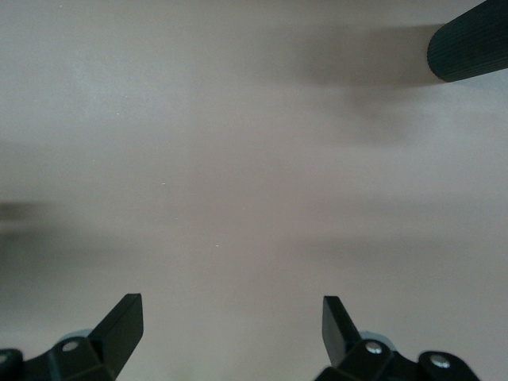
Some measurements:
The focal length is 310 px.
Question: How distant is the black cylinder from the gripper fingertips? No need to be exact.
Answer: 18 inches

